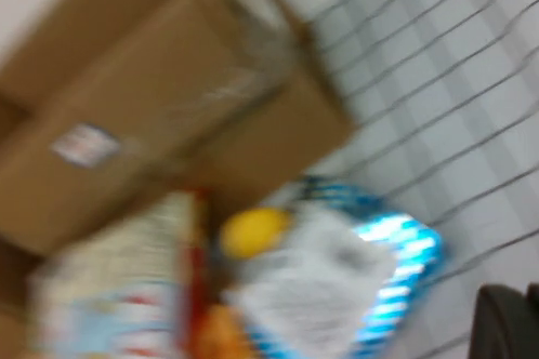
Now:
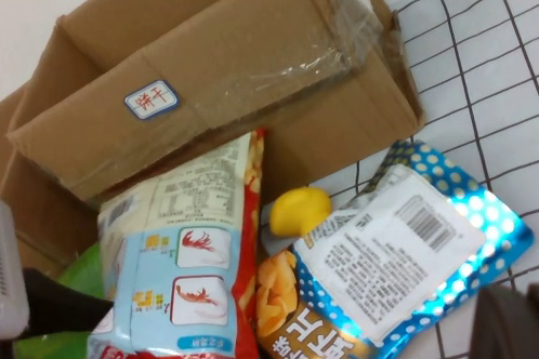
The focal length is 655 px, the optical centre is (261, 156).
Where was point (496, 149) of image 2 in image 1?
[423, 148]
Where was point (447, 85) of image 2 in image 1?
[370, 88]
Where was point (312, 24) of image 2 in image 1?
[224, 50]
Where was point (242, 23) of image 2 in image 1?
[155, 59]
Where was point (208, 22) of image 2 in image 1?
[120, 62]
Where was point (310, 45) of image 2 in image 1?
[225, 71]
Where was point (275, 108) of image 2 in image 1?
[204, 136]
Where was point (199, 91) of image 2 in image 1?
[124, 130]
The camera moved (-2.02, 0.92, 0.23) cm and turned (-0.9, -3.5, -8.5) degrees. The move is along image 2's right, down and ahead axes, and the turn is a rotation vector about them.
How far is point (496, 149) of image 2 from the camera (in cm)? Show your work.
Match in image 1: (423, 148)
Lens distortion: small
With the camera's turn undone = (423, 148) rotated by (0.9, 3.5, 8.5) degrees = (466, 165)
Parallax in x = 466 − 496 = -30 px
Pixels from centre = 466 − 261 = 205 px
Depth = (focal length × move right − pixels from centre × move ahead) ÷ parallax = (655 × (-2.02) − 205 × 0.23) ÷ (-30) = (-1323.1 − 47.15) ÷ (-30) = -1370.25 ÷ (-30) = 45.7 cm
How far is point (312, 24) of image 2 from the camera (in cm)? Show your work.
Match in image 1: (224, 50)
Lens distortion: small
With the camera's turn undone = (224, 50) rotated by (0.9, 3.5, 8.5) degrees = (281, 38)
Parallax in x = 281 − 312 = -31 px
Pixels from centre = 281 − 261 = 20 px
Depth = (focal length × move right − pixels from centre × move ahead) ÷ parallax = (655 × (-2.02) − 20 × 0.23) ÷ (-31) = (-1323.1 − 4.6) ÷ (-31) = -1327.7 ÷ (-31) = 42.8 cm
